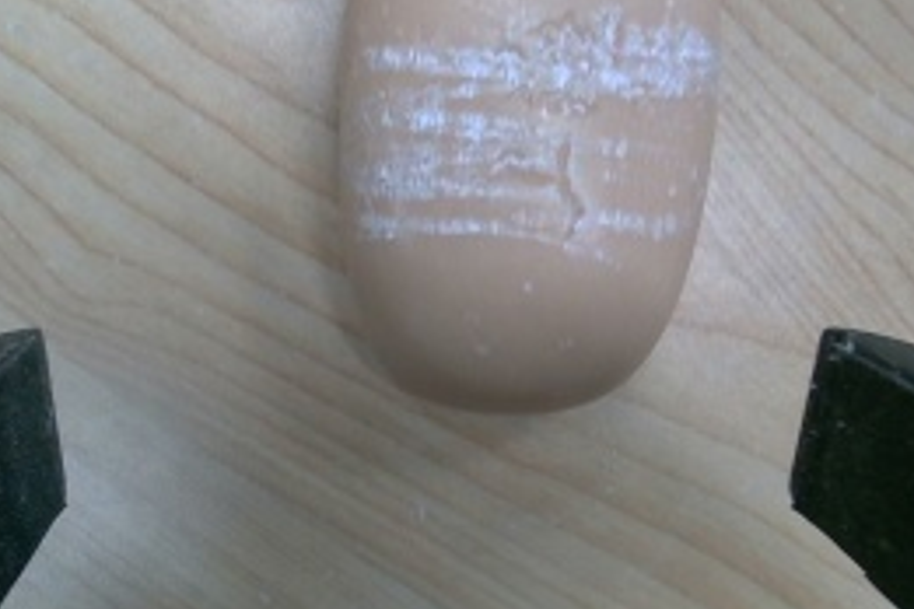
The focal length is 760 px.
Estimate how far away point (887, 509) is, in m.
0.08
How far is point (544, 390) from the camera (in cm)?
11.7
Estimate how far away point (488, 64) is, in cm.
10.4
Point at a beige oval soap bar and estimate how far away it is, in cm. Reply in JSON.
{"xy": [530, 61], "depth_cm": 10.4}
